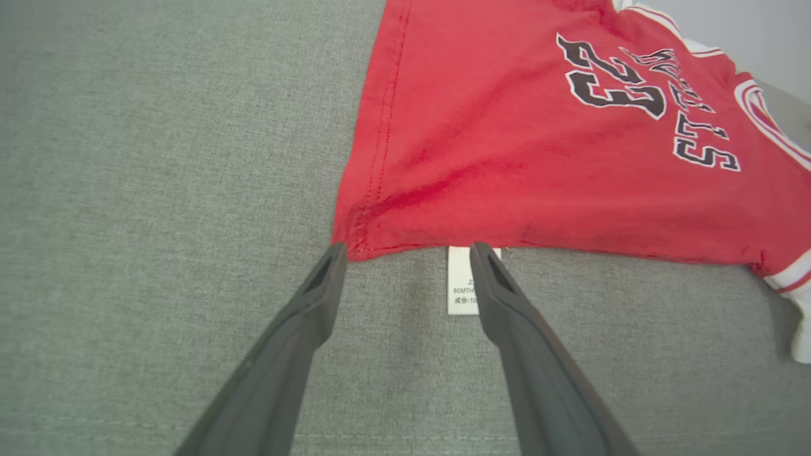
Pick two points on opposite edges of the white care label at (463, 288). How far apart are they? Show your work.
Real size ≈ 3.0 cm
Edge pixels: (463, 247), (463, 314)
Apparent size = 314 - 247 = 67 px
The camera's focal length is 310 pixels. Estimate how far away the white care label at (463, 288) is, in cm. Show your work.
Depth = focal length * real size / apparent size = 310 * 3.0 / 67 = 13.9 cm
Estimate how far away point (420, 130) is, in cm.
16.4
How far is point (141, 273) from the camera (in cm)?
11.7
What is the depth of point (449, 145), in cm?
16.4
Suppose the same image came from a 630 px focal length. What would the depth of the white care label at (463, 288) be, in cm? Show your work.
Depth = focal length * real size / apparent size = 630 * 3.0 / 67 = 28.2 cm
